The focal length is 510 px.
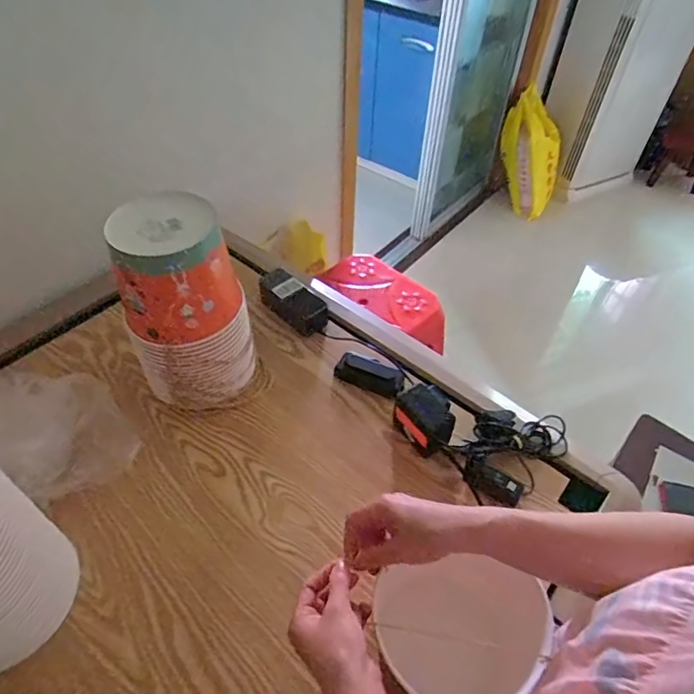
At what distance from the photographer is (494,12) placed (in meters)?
1.591

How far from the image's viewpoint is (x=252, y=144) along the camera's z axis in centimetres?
124.2

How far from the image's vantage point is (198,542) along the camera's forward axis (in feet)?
2.011

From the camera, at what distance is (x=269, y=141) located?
1.251 meters

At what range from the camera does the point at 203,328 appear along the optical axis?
0.644 metres

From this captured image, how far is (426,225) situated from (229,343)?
1.564 meters

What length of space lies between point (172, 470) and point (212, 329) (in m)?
0.192

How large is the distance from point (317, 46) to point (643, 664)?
4.023ft

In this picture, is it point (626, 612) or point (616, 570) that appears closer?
point (626, 612)

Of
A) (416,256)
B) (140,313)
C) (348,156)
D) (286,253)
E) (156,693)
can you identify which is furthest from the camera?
(416,256)

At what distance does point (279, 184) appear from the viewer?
1318mm

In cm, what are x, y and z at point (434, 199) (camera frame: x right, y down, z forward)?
(35.1, -59.3, 206.2)

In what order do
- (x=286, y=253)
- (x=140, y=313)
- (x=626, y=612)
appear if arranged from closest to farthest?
(x=626, y=612), (x=140, y=313), (x=286, y=253)

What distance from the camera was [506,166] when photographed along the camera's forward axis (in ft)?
6.637

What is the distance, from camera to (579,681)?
33.5cm

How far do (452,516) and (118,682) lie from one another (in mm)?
378

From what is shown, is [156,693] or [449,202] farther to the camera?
[449,202]

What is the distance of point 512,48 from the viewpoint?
1.777 m

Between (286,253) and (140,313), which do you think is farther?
(286,253)

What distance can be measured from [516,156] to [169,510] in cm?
186.9

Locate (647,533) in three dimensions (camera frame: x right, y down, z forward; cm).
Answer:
(24.7, 15.3, 42.2)

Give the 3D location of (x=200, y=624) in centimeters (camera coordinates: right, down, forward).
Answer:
(-15.8, 29.9, 55.5)

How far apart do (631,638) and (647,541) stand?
132 mm
